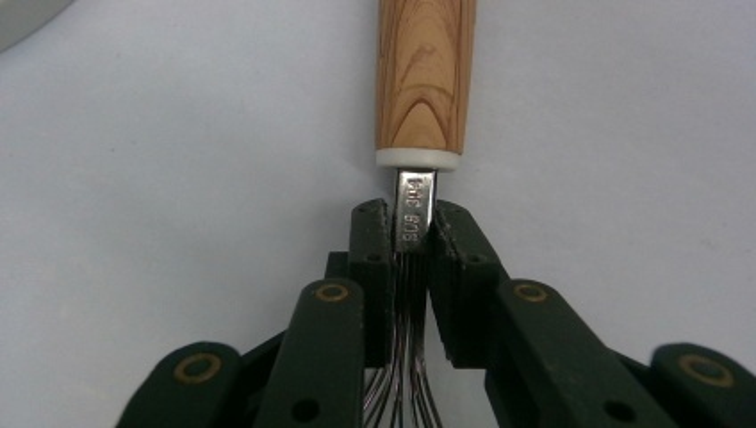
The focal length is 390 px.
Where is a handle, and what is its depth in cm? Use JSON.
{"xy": [427, 25], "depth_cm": 7.4}
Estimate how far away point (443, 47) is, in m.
0.075
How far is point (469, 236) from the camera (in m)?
0.077
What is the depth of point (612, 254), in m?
0.110
